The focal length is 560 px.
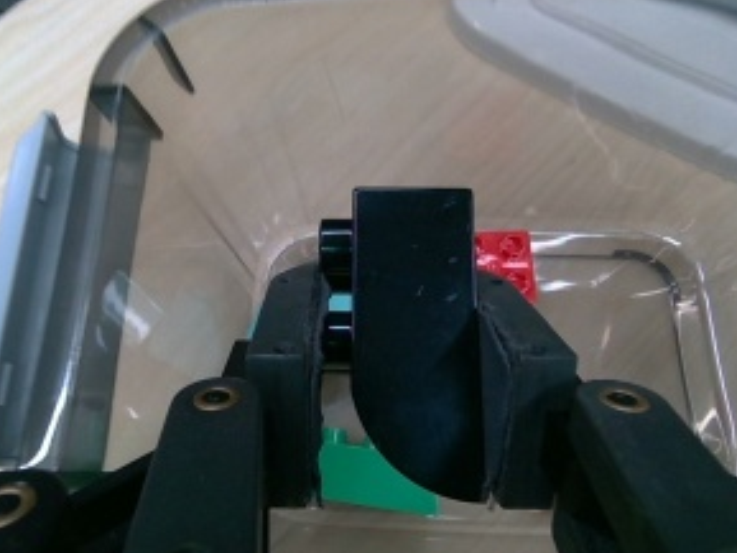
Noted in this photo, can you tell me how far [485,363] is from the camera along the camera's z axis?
88mm

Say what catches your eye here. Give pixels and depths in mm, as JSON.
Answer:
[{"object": "red brick", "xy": [506, 258], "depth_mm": 234}, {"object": "dark block", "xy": [411, 286], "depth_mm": 94}]

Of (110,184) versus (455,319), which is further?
(110,184)

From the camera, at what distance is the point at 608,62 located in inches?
11.15

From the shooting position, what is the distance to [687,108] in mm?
271

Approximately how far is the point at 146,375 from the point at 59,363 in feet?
0.10

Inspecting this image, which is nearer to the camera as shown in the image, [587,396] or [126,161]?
[587,396]

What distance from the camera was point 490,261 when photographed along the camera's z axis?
0.762 ft

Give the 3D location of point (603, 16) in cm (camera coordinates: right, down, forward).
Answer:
(12.1, -13.4, 29.3)

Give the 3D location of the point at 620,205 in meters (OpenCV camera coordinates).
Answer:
(0.118, -0.033, 0.267)

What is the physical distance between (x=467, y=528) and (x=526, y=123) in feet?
0.63

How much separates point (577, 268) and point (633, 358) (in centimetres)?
4.5

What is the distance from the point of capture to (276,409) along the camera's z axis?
7.7 cm

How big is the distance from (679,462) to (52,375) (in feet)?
0.38

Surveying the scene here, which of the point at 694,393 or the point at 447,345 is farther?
the point at 694,393

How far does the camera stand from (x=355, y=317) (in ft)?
0.30

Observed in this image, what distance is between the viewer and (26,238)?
133mm

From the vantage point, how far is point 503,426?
8.0 cm
